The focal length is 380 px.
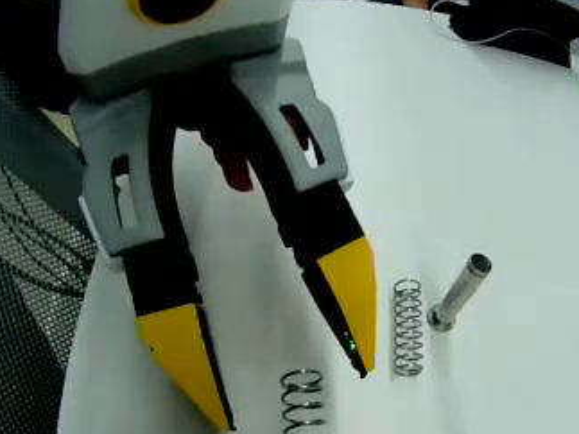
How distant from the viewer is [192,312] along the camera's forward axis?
0.115 meters

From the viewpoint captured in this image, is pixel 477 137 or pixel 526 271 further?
pixel 477 137

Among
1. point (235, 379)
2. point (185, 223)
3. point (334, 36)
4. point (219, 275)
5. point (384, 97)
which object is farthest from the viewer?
point (334, 36)

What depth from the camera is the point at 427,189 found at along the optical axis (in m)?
0.264

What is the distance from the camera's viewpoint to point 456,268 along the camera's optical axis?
0.219 m

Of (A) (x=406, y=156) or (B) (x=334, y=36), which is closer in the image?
(A) (x=406, y=156)

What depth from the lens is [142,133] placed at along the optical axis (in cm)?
12.5

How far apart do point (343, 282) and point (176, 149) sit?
21.9 cm

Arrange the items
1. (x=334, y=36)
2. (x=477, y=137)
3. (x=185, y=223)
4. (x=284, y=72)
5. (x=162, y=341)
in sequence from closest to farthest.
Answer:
(x=162, y=341), (x=284, y=72), (x=185, y=223), (x=477, y=137), (x=334, y=36)

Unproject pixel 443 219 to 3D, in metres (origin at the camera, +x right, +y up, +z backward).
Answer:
(0.104, 0.002, -0.245)

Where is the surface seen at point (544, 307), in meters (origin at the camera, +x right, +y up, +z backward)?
(0.164, -0.049, -0.199)

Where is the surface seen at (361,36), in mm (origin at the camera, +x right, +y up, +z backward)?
(88, 243, -456)

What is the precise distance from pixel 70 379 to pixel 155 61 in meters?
0.171

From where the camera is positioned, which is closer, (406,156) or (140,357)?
(140,357)

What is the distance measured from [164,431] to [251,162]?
13.3 centimetres

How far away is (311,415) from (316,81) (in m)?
0.309

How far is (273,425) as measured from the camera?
159mm

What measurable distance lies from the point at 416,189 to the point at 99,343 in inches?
9.13

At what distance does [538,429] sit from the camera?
0.149 metres

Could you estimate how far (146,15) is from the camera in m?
0.091

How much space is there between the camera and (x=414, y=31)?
19.28 inches

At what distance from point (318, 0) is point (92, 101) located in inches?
22.40

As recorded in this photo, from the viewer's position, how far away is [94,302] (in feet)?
0.680
